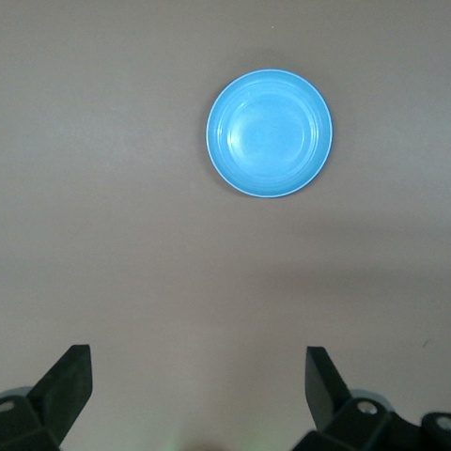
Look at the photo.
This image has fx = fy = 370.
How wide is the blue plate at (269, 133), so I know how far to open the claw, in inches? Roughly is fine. 8 in
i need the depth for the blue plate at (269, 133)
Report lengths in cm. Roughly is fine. 60 cm
